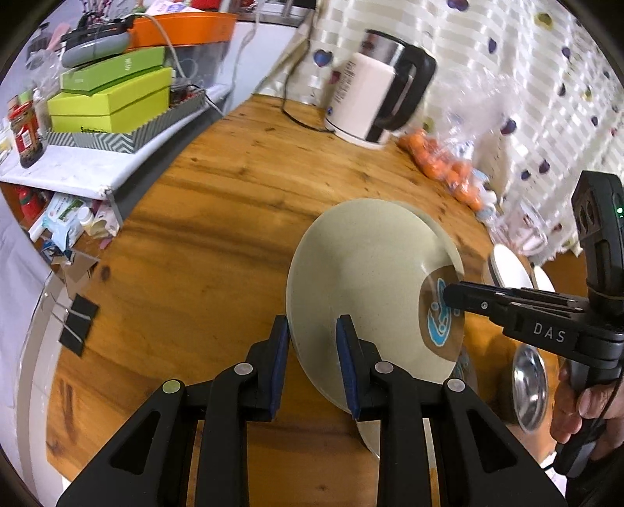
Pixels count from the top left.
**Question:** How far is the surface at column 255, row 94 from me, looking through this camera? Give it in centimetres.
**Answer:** 47.5 centimetres

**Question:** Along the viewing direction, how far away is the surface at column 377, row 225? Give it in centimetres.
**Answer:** 17.1 centimetres

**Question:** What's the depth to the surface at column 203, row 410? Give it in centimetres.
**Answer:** 6.3 centimetres

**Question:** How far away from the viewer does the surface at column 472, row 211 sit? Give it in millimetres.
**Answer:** 432 millimetres

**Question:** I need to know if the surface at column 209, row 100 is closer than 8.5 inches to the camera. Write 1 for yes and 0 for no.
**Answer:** 0

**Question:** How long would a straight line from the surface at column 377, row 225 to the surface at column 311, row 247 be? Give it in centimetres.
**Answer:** 5.8 centimetres

